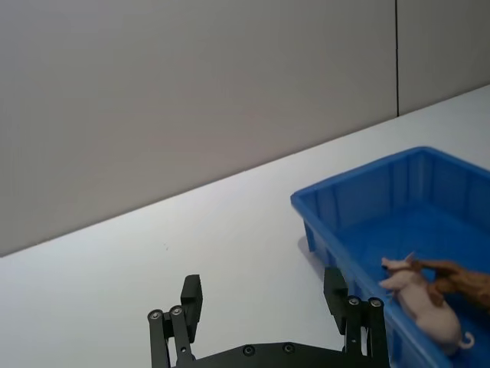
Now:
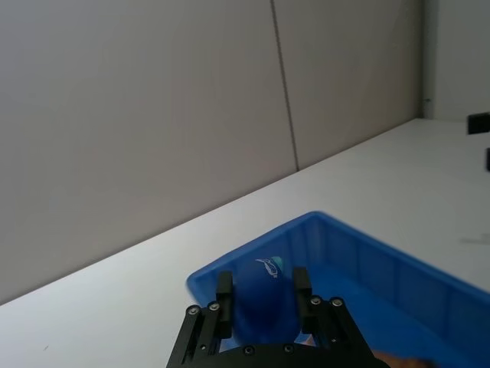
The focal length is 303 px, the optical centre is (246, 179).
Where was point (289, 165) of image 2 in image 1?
[390, 110]
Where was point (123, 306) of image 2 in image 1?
[228, 220]
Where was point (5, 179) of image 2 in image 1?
[137, 107]
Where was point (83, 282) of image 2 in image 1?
[193, 200]
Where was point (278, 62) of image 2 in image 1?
out of view
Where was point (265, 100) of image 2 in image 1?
[371, 36]
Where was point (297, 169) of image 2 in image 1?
[397, 114]
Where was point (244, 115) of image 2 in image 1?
[347, 52]
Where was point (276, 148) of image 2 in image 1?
[377, 90]
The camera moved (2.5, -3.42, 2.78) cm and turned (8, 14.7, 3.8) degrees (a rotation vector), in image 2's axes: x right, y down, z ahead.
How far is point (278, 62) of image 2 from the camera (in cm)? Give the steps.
Match in image 1: out of view, so can't triangulate
Estimated depth ≈ 56.6 cm
